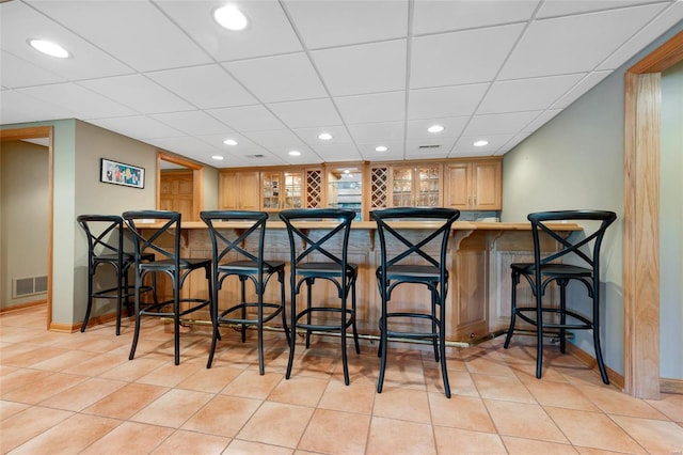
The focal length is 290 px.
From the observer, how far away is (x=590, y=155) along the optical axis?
7.43 feet

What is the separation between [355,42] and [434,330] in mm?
1914

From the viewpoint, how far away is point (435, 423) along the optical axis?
149 cm

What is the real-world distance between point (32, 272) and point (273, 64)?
4.41 m

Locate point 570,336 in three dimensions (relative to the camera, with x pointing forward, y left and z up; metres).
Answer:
(2.42, -1.92, -0.92)

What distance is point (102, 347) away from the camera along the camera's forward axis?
2.47 meters

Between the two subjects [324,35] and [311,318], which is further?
[311,318]

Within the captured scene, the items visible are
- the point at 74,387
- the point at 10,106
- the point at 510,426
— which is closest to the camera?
the point at 510,426

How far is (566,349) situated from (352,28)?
2.95 metres

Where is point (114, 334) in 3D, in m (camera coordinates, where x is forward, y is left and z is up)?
(2.80, 2.20, -1.04)

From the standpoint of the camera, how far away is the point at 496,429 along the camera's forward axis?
1442mm

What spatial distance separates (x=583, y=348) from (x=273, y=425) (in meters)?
2.38

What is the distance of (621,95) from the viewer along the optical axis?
6.40ft

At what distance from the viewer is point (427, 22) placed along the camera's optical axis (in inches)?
62.8

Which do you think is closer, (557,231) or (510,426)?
(510,426)

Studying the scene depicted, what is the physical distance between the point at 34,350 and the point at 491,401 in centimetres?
351

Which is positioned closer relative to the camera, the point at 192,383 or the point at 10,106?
the point at 192,383

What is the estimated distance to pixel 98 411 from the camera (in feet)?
5.18

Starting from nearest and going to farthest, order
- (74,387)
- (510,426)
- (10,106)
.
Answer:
(510,426), (74,387), (10,106)

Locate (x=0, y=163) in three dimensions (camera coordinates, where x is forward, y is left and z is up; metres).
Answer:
(3.55, 4.20, 0.78)

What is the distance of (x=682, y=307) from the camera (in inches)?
69.8

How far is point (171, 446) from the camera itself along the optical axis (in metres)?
1.32

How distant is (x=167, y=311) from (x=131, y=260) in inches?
25.9
